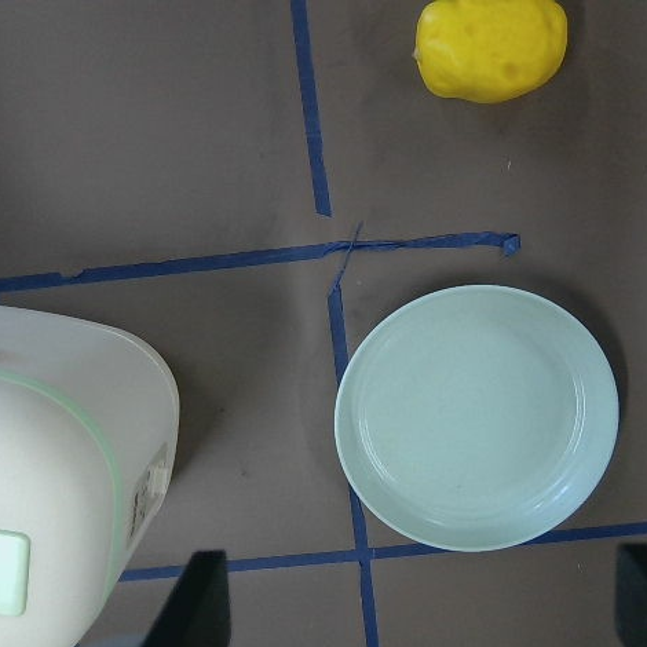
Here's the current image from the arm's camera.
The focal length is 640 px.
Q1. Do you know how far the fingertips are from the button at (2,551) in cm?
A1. 23.1 cm

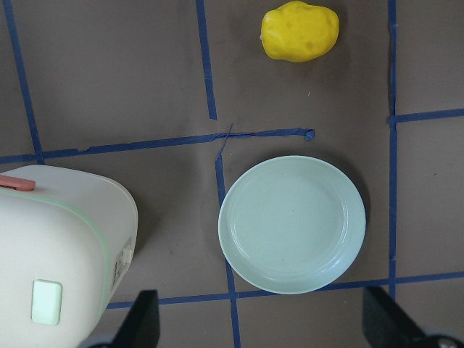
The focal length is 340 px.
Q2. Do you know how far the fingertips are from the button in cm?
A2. 23.4 cm

